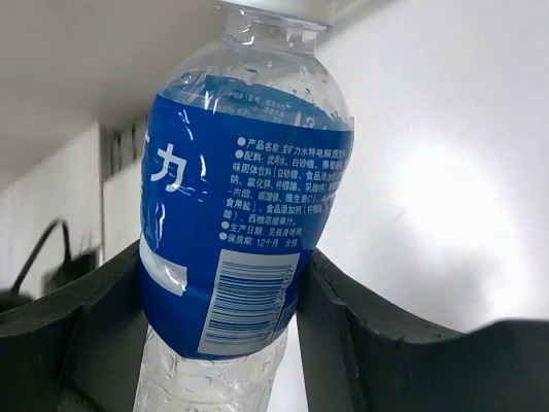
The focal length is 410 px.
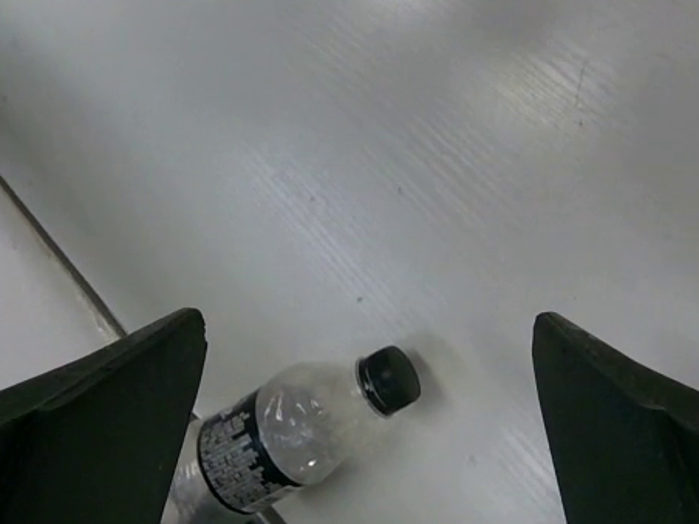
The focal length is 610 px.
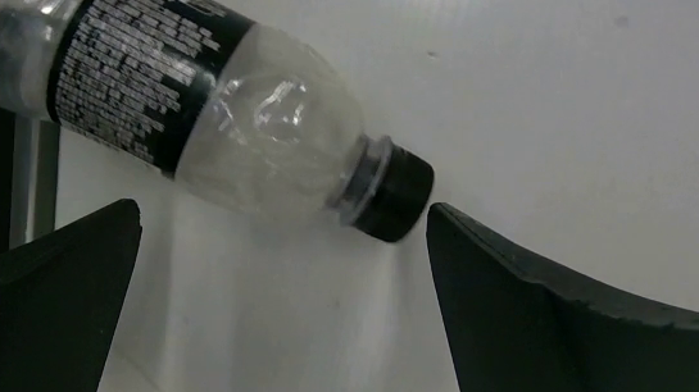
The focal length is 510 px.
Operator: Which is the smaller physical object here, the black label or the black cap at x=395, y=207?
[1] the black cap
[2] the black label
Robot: 1
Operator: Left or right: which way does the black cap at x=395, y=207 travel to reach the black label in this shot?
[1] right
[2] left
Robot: 2
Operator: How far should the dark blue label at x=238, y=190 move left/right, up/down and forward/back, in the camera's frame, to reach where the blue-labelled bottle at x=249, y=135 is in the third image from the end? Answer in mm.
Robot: 2 mm to the right, 11 mm up, 4 mm back
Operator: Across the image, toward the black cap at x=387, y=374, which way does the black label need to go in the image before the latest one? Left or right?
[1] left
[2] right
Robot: 2
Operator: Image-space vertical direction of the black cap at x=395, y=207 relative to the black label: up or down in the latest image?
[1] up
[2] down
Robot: 2
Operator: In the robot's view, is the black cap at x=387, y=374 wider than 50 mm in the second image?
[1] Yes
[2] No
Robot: 2
